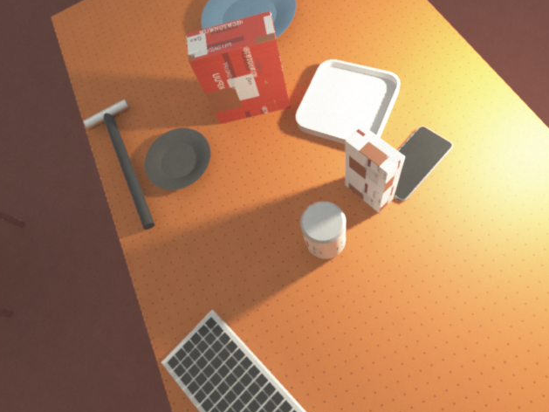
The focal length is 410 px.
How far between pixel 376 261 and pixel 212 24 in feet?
2.29

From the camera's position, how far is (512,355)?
2.181 ft

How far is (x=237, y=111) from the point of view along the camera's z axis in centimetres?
87.8

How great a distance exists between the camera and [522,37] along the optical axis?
1.67 metres

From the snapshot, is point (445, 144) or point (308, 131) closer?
point (445, 144)

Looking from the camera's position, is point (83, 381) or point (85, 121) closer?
point (85, 121)

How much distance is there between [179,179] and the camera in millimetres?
869

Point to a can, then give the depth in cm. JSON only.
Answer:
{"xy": [324, 230], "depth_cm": 67.1}

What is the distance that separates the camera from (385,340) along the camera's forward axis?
70.0cm

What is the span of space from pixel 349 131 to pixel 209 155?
0.30 meters

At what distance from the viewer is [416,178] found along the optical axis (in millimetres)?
786

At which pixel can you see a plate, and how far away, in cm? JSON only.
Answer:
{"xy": [251, 3], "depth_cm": 102.5}

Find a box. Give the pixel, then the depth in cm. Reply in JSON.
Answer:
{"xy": [372, 168], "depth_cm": 65.1}

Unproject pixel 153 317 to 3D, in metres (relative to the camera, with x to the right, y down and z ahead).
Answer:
(-0.233, 0.214, 0.776)

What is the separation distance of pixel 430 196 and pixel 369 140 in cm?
21.2

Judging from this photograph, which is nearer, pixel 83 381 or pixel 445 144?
pixel 445 144

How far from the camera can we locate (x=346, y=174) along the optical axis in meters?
0.76

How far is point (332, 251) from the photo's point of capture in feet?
2.37

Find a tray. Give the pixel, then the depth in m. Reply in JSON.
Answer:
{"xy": [346, 100], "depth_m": 0.878}

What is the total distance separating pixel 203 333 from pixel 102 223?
1118 mm

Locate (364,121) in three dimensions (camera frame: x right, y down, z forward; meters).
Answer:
(0.185, -0.174, 0.853)
